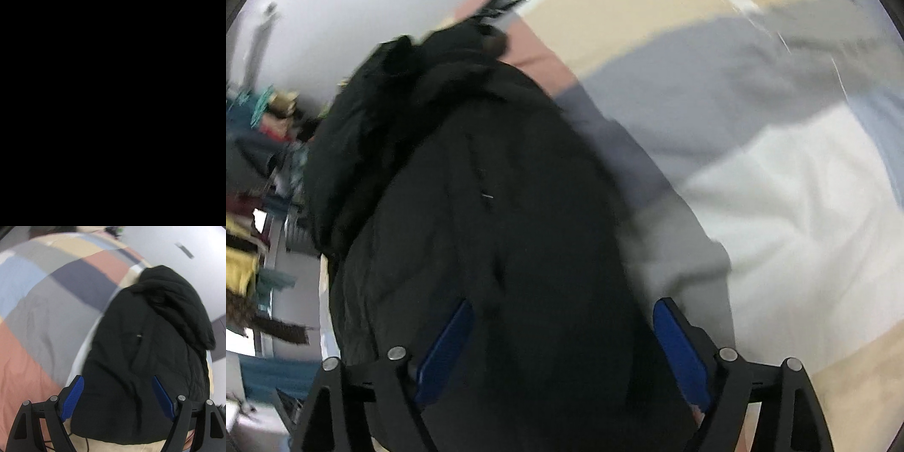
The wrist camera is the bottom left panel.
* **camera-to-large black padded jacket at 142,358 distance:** 20 cm
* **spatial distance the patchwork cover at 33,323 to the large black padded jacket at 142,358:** 22 cm
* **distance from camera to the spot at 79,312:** 21 cm
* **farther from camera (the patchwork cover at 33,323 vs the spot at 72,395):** The patchwork cover at 33,323
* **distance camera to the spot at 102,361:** 16 cm
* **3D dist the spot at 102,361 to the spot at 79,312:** 12 cm
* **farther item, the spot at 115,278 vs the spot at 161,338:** The spot at 115,278
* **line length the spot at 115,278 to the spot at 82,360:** 30 cm
